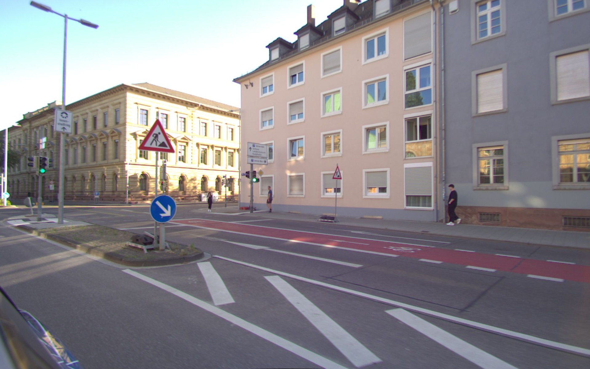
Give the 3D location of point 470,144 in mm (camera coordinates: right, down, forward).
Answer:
(8601, -1813, 14617)

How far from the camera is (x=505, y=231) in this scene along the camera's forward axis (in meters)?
11.9

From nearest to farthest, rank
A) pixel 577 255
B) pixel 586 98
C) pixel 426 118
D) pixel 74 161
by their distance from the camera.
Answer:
pixel 577 255 → pixel 586 98 → pixel 426 118 → pixel 74 161

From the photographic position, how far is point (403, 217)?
1684 cm

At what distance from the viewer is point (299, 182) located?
2234cm

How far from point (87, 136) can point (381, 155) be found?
50.9 metres

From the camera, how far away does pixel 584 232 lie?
1120cm

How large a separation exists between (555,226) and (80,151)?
61.0 metres

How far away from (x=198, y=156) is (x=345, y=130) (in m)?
38.6

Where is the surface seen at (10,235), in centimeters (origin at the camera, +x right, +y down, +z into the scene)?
(-927, 168, 1014)

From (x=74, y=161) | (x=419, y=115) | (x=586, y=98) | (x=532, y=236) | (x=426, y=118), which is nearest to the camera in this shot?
(x=532, y=236)

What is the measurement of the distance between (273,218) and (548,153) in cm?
1345

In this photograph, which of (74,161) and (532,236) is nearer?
(532,236)

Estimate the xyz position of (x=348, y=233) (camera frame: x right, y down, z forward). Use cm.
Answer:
(219, 183, 1148)

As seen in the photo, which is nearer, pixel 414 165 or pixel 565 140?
pixel 565 140

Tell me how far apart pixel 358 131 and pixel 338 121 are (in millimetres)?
1692

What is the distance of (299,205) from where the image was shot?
22.2 metres

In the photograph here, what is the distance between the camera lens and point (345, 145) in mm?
19501

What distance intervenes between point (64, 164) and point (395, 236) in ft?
206

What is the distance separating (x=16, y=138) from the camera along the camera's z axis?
196ft

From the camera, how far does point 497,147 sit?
14.0 metres

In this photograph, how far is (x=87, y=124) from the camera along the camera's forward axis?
50.6m

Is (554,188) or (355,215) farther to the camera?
(355,215)
